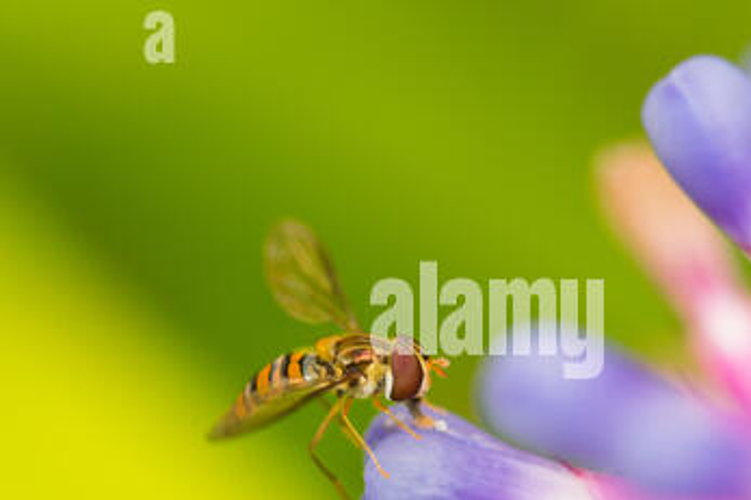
The hoverfly: how wide, in centimetres?
-> 1.1 cm
